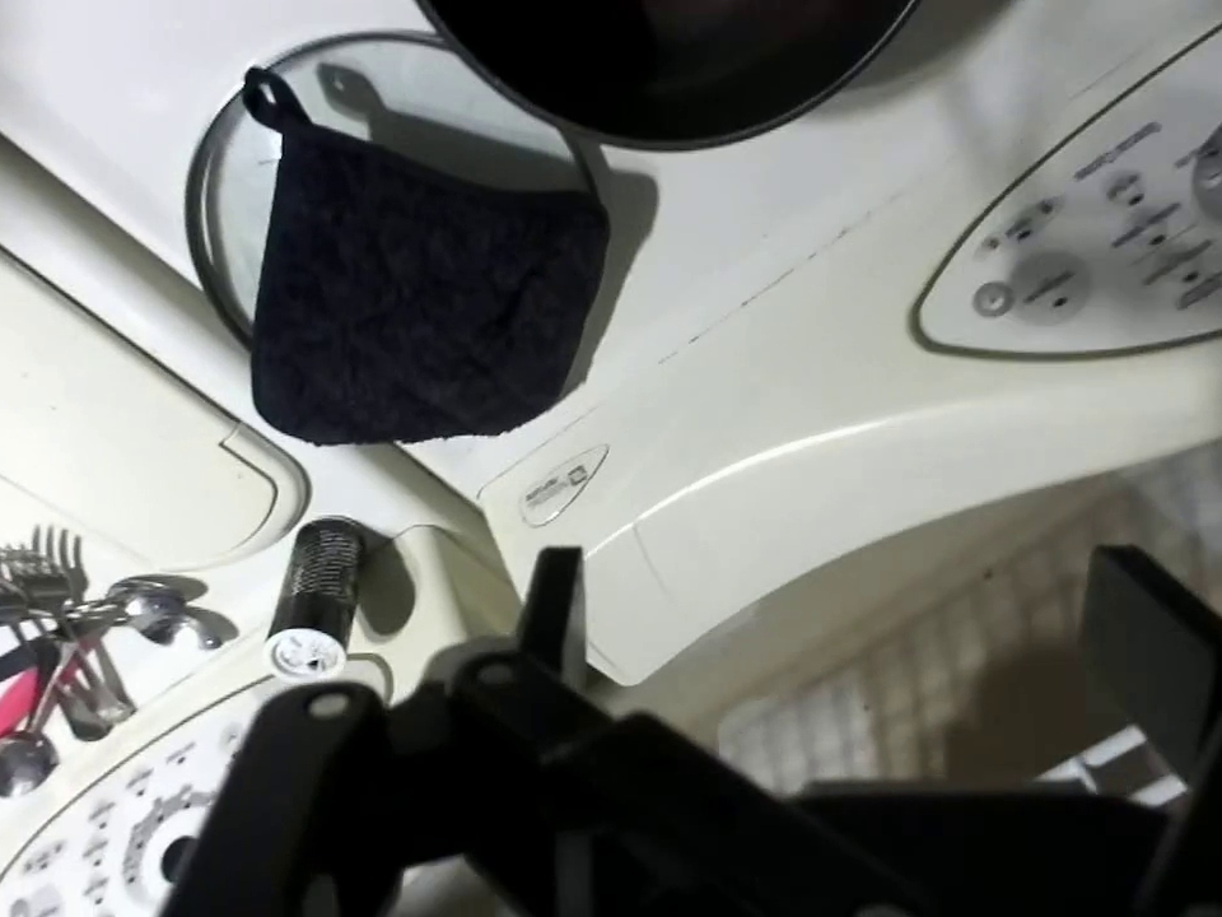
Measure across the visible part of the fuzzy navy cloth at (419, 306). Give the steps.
True span ≈ 15.8 cm
Opposite edges: (265, 248), (571, 363)
Apparent span = √((571 - 265)² + (363 - 248)²) = 327 px
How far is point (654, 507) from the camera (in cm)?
49.5
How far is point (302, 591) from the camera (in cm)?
49.5
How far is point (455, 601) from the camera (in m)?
0.54
